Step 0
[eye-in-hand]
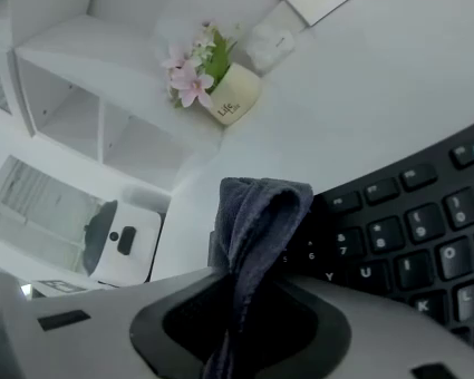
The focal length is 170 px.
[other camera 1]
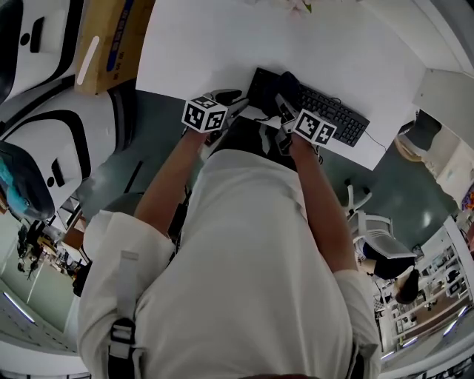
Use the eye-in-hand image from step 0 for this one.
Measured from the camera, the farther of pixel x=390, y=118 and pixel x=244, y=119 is pixel x=244, y=119.
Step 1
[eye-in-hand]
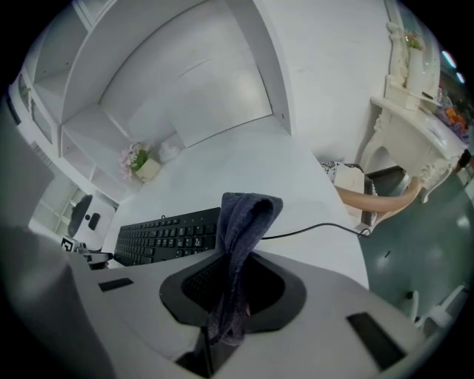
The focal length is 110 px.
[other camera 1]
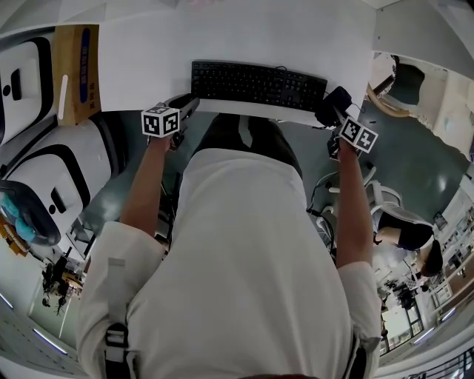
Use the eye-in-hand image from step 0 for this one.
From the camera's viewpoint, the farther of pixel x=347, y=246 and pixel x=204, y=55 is pixel x=204, y=55.
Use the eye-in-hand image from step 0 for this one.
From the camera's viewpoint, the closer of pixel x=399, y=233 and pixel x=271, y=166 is pixel x=399, y=233.
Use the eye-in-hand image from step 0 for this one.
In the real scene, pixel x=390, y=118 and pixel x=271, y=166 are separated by 126 mm, point to point.
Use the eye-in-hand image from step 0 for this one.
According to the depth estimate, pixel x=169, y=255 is 368 mm from the camera.
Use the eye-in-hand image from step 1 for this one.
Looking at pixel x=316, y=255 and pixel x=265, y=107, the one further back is pixel x=265, y=107.
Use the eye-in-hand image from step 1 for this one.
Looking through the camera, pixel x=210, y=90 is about 323 mm away.
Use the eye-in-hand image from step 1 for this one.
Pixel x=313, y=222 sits 132 mm from the camera.
